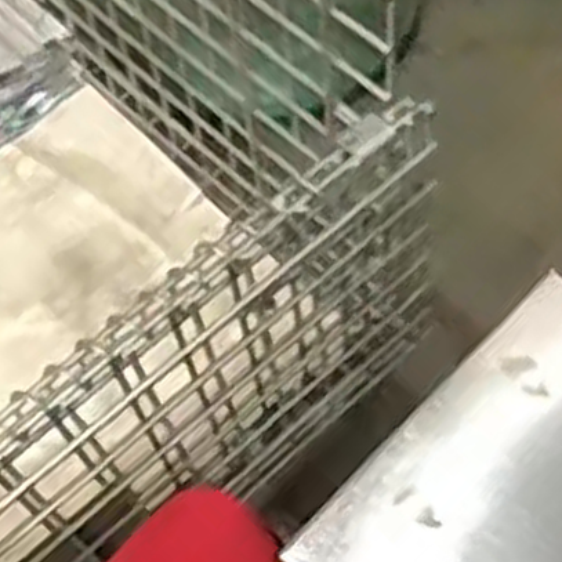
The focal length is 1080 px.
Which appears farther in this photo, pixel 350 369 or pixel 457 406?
pixel 350 369

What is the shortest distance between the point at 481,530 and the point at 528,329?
0.116 m

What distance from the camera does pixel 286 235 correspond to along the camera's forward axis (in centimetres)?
73.7

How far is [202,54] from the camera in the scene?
958mm

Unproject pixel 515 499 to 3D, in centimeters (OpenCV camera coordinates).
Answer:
(12.4, 11.5, 55.3)

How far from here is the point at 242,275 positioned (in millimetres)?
740

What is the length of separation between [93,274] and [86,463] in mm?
374

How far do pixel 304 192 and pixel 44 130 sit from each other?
0.564 metres

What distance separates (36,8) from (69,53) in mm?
94

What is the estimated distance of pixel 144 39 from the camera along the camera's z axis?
1.015 metres

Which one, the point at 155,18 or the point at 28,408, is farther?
the point at 155,18

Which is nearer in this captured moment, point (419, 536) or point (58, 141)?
point (419, 536)

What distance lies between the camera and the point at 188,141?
1.140 m

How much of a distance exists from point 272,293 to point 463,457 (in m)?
0.249

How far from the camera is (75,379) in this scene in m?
0.668

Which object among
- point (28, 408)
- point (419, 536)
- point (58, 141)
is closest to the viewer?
point (419, 536)

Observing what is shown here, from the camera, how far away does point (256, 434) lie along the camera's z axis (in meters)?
0.908

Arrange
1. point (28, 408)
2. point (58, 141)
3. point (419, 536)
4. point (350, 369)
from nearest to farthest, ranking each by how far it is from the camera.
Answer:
point (419, 536) < point (28, 408) < point (350, 369) < point (58, 141)

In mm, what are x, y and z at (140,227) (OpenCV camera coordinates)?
(-145, -54, 1139)

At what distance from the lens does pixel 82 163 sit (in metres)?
1.202

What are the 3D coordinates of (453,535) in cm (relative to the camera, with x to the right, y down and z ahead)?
(9.0, 13.3, 55.1)

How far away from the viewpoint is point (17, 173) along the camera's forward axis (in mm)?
1158

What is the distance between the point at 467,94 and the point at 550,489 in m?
0.896
